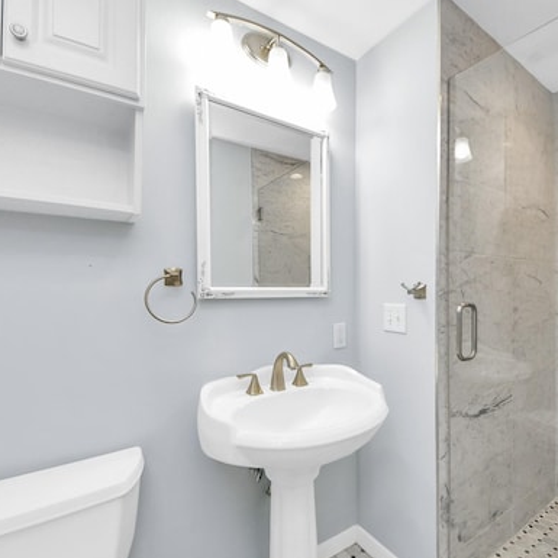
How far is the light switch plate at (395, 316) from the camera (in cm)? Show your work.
Edges: (395, 303), (395, 333)
Real size ≈ 13.0 cm
Size in pixels = 333 - 303 = 30 px
Focal length ≈ 340 px
Depth = focal length × real size / size in pixels = 340 × 13.0 / 30 = 147.3 cm
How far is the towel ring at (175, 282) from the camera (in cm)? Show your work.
Edges: (170, 267), (170, 325)
Real size ≈ 19.4 cm
Size in pixels = 325 - 267 = 58 px
Depth = focal length × real size / size in pixels = 340 × 19.4 / 58 = 113.7 cm
